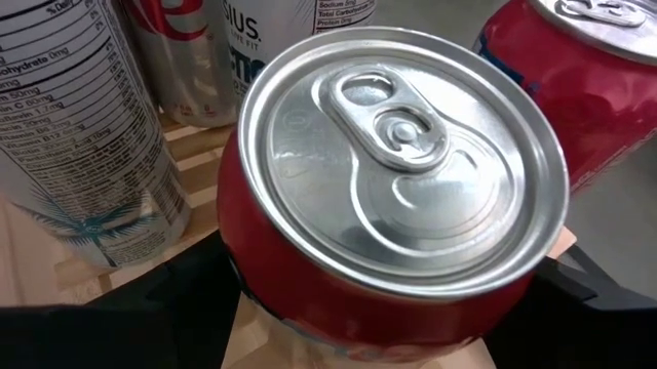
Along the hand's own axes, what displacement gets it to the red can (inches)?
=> Your fingertips get to the red can if you move the hand 0.1 inches to the right, 1.4 inches up and 1.4 inches back.
